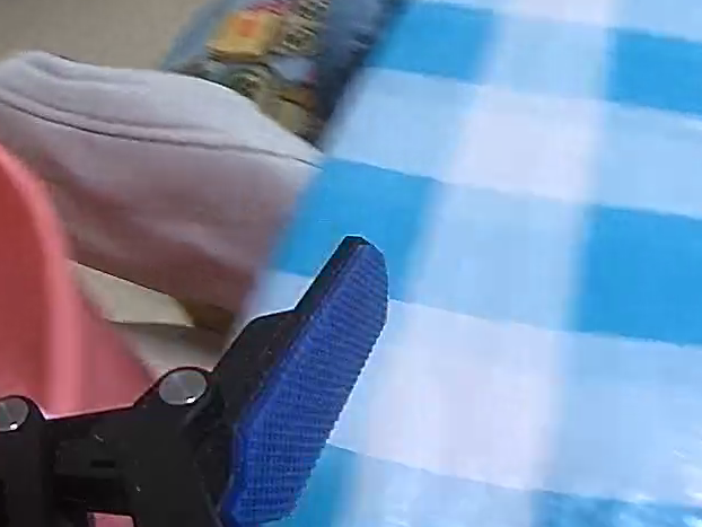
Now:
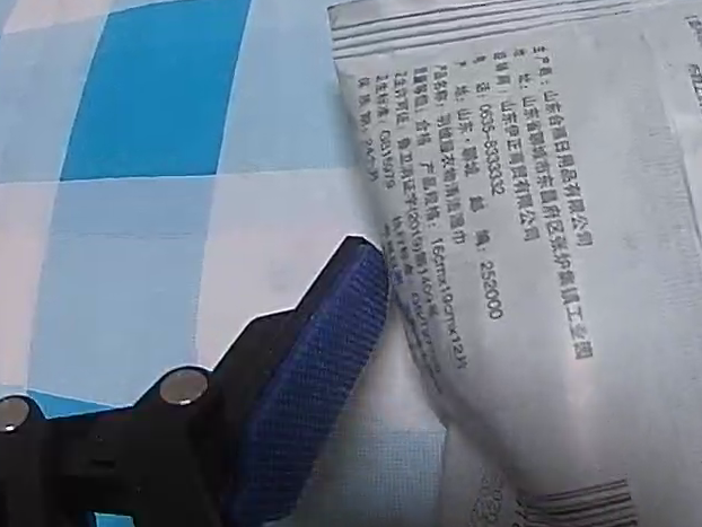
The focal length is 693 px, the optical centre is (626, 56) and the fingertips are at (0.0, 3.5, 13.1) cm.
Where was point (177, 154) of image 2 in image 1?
[689, 335]
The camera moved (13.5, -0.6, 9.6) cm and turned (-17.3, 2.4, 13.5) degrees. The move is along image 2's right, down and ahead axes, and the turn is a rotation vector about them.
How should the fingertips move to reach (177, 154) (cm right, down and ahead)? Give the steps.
Same point in image 1: (689, 335)
Lens distortion: too large to triangulate
Estimated depth ≈ 14.3 cm
Right of the camera ≈ -11.0 cm
Down from the camera ≈ 2.4 cm
From the fingertips = (right, down, depth) − fingertips = (-11.0, 2.4, 14.3) − (0.0, 3.5, 13.1) = (-11.0, -1.1, 1.2) cm
Would the fingertips close on that exact spot? no
